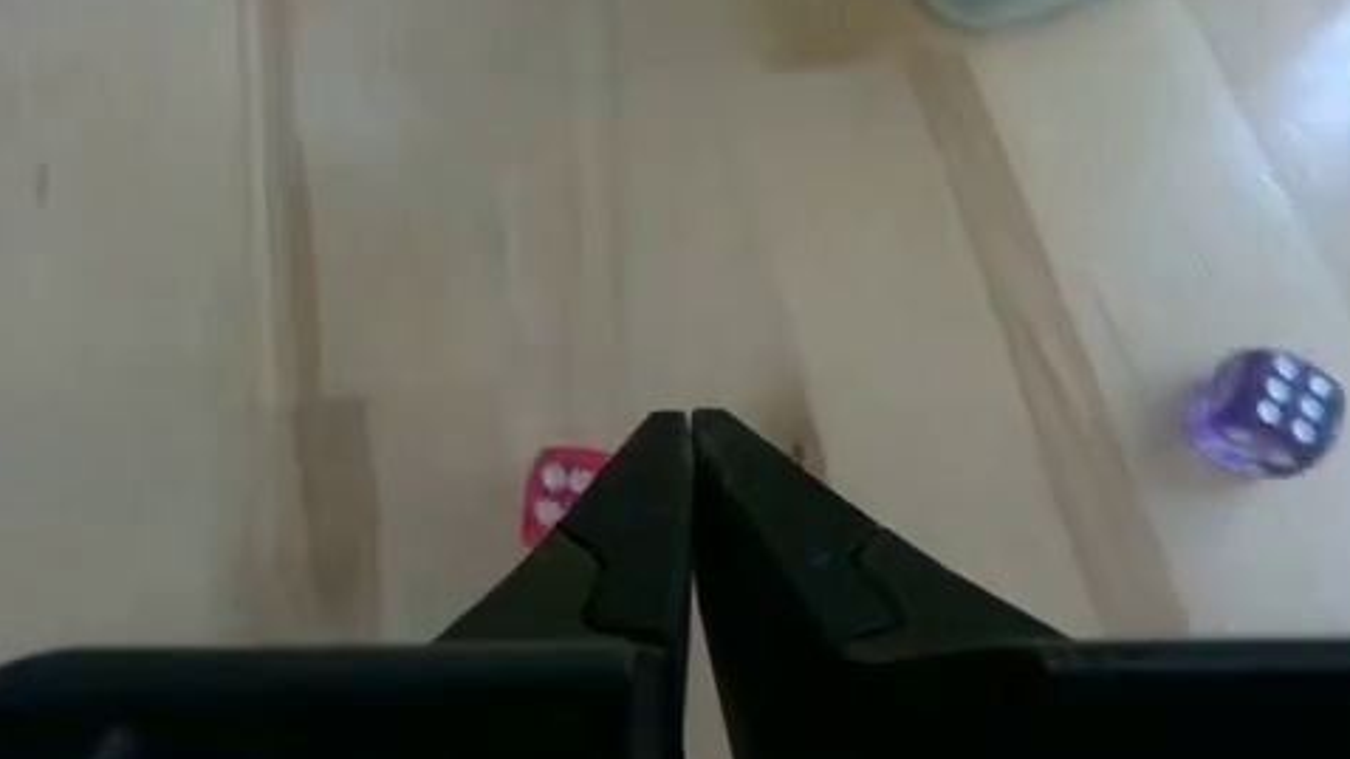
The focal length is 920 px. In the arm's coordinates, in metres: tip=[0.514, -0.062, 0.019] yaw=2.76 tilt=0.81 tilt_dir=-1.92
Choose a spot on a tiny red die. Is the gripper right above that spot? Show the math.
Tiny red die: at (563, 466)
Where the gripper would land: (699, 506)
Error right in the picture ≈ -0.019 m
Error up in the picture ≈ 0.005 m
Picture right, in the arm's axes = (cos(yaw), sin(yaw)) = (cos(2.76), sin(2.76)) = (-0.928, 0.372)
Picture up, in the arm's axes = (-sin(yaw), cos(yaw)) = (-0.372, -0.928)
Move = error right · picture right + error up · picture up = -0.019 · (-0.928, 0.372) + 0.005 · (-0.372, -0.928) = (0.016, -0.012) m
Goal = tip + move = (0.514, -0.062) + (0.016, -0.012) = (0.530, -0.074) m
Length of the move = √(0.016² + (-0.012)²) = 0.02000 m
Lined up (within 0.02 m)? 0.02000 ≥ 0.02, so no
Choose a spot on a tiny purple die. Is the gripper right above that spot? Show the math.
Tiny purple die: at (1266, 410)
Where the gripper would land: (699, 506)
Error right in the picture ≈ 0.078 m
Error up in the picture ≈ 0.011 m
Picture right, in the arm's axes = (cos(yaw), sin(yaw)) = (cos(2.76), sin(2.76)) = (-0.928, 0.372)
Picture up, in the arm's axes = (-sin(yaw), cos(yaw)) = (-0.372, -0.928)
Move = error right · picture right + error up · picture up = 0.078 · (-0.928, 0.372) + 0.011 · (-0.372, -0.928) = (-0.076, 0.019) m
Goal = tip + move = (0.514, -0.062) + (-0.076, 0.019) = (0.438, -0.043) m
Length of the move = √((-0.076)² + 0.019²) = 0.078 m
Lined up (within 0.02 m)? 0.078 ≥ 0.02, so no
